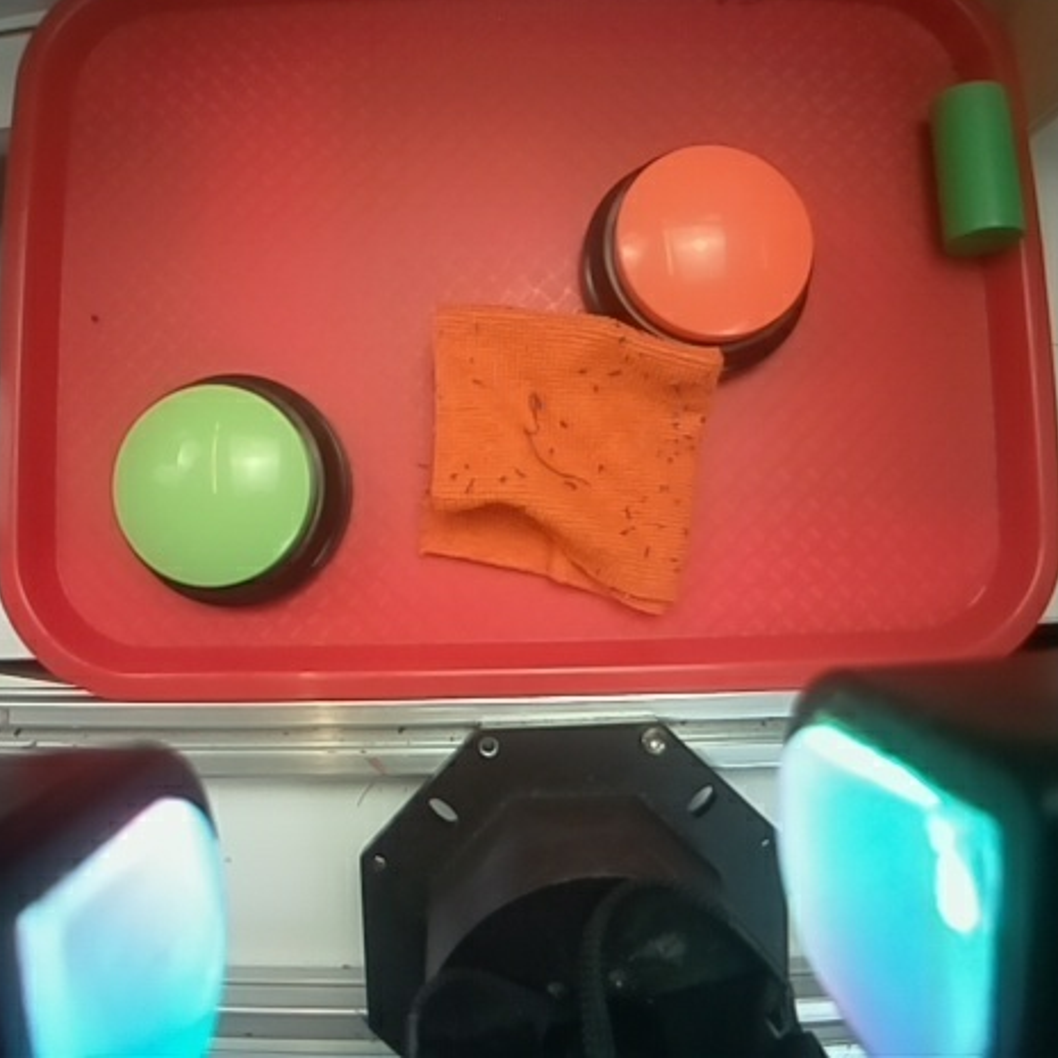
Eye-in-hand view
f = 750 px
Using the camera axes x right, y down, z forward, what are the x, y, z coordinates of the orange button in centimeters?
7.2, -9.9, 25.9
